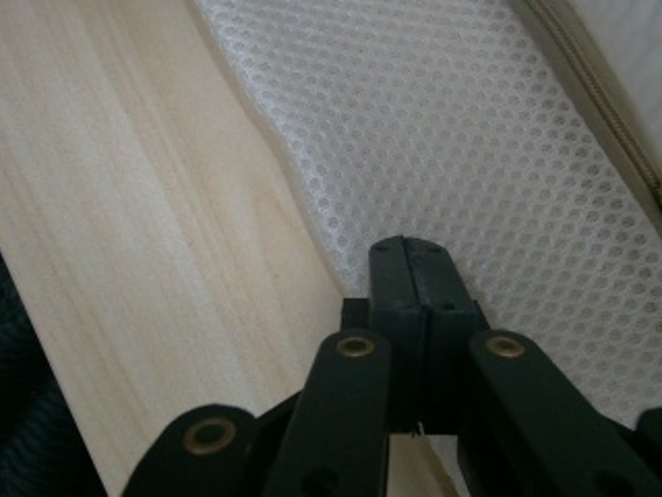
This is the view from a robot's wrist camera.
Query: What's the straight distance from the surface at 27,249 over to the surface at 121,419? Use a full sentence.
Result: From the surface at 27,249 to the surface at 121,419 it is 5.2 centimeters.
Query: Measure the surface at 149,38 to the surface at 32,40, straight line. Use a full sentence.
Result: The surface at 32,40 lies at a distance from the surface at 149,38 of about 3.4 centimeters.
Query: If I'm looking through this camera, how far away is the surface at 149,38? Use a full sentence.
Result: The distance between the lens and the surface at 149,38 is 13.0 centimeters.
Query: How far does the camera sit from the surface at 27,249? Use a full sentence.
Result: The distance from the camera to the surface at 27,249 is 12.5 centimeters.
